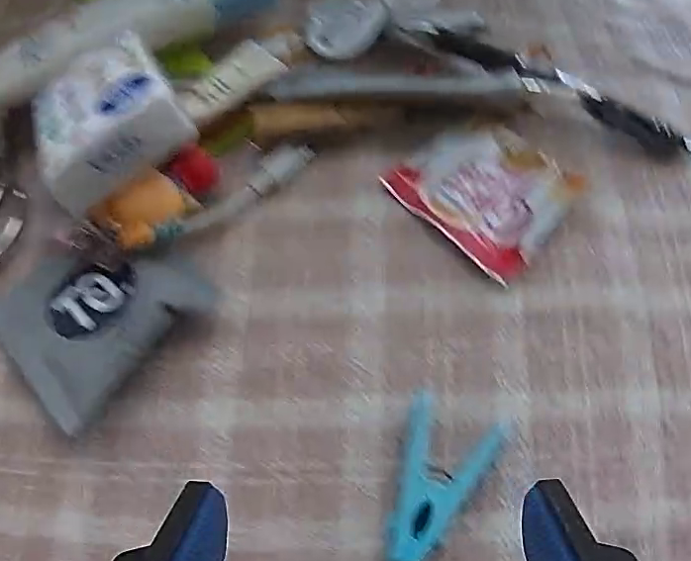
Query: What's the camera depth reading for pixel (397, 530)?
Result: 15.8 centimeters.
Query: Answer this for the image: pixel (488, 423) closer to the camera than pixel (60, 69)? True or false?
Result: True.
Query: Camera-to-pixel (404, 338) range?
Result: 20.0 centimeters.
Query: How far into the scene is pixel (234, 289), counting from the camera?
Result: 21.1 centimeters.
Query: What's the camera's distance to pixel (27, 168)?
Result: 24.4 centimeters.
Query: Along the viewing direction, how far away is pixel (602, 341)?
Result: 19.7 centimeters.
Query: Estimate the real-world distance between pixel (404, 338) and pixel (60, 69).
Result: 18.0 centimeters.
